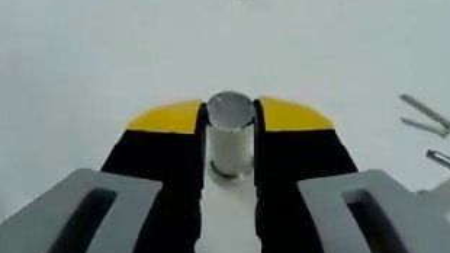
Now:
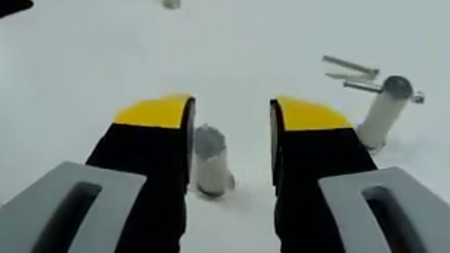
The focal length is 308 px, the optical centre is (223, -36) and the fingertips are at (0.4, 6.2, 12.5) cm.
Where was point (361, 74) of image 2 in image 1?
[438, 127]
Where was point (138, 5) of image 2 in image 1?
out of view
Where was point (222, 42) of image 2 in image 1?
[290, 51]
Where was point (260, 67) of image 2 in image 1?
[326, 85]
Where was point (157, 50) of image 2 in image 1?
[212, 44]
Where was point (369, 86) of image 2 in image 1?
out of view
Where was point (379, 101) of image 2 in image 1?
out of view
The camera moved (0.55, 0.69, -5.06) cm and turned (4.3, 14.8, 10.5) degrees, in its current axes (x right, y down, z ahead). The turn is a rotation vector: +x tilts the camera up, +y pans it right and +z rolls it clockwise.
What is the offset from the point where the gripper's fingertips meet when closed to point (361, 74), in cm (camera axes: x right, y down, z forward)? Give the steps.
Same point in image 1: (438, 127)
Lens distortion: too large to triangulate
Depth by eye ≈ 23.0 cm
Right of the camera ≈ 11.6 cm
Down from the camera ≈ 9.3 cm
From the fingertips = (right, down, depth) − fingertips = (11.6, 9.3, 23.0) − (0.4, 6.2, 12.5) = (11.2, 3.1, 10.5) cm
Would closing now pinch that exact spot? no
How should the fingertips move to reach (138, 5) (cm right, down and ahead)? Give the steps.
Same point in image 1: out of view, so can't triangulate
Depth by eye ≈ 33.3 cm
Right of the camera ≈ -9.5 cm
Down from the camera ≈ 4.5 cm
From the fingertips = (right, down, depth) − fingertips = (-9.5, 4.5, 33.3) − (0.4, 6.2, 12.5) = (-9.9, -1.7, 20.8) cm
Would closing now pinch that exact spot? no
